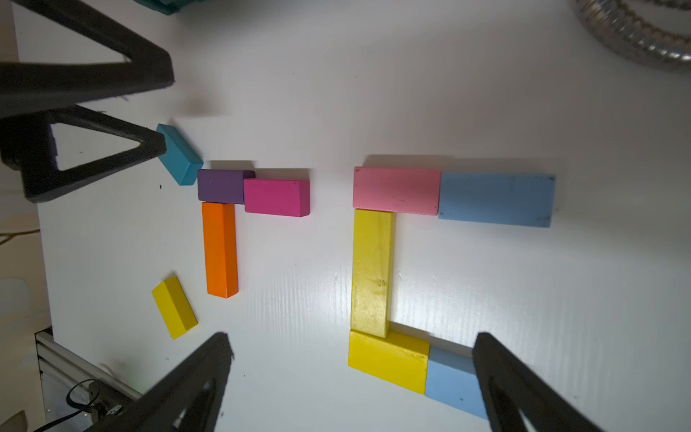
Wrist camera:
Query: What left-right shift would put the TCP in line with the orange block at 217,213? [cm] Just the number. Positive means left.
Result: +12.4
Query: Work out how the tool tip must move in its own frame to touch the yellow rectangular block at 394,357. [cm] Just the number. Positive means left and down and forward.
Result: -3.5, +8.0, +5.3
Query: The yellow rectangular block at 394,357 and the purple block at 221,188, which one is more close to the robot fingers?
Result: yellow rectangular block
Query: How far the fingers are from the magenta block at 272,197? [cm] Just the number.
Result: 13.7
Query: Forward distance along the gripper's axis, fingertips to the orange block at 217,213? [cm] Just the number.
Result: 14.3
